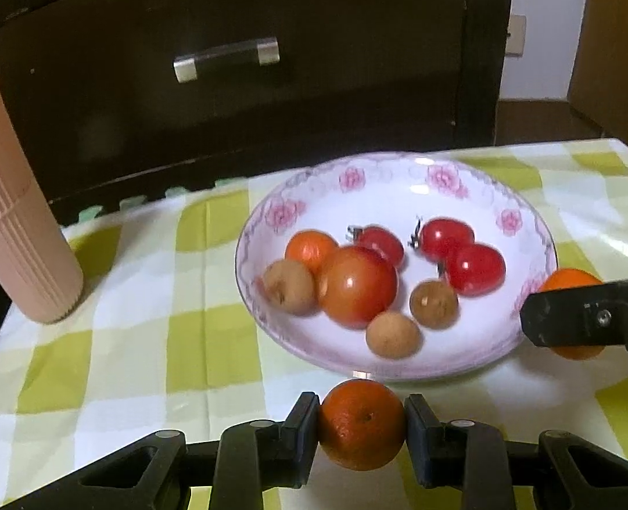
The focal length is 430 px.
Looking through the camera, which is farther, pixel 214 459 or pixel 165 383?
pixel 165 383

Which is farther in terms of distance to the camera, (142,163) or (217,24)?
(142,163)

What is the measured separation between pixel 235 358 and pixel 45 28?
1.099 feet

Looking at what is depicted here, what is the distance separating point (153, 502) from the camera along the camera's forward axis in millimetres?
64

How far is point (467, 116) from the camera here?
0.44 meters

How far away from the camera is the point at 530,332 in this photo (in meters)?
0.13

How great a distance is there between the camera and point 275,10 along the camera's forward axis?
33.9 centimetres

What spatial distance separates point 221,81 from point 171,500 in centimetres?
36.8

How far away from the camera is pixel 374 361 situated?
0.20 metres

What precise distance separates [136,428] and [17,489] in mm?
90

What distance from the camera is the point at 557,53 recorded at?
0.80 meters

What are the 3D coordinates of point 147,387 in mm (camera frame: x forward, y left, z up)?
(226, 96, -72)

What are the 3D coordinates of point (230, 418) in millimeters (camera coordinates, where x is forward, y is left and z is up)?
(209, 44, -82)

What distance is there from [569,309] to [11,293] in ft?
1.02

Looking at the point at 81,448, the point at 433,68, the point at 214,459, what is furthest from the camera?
the point at 433,68

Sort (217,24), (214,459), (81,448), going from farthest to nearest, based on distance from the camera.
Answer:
(217,24)
(81,448)
(214,459)

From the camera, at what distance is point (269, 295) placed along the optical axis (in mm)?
227

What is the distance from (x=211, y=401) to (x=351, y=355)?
79mm

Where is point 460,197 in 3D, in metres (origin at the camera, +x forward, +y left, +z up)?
(0.289, -0.100, 0.041)

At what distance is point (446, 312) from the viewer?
21.6 cm

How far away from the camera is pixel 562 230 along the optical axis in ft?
0.91

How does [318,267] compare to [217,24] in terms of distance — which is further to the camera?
[217,24]
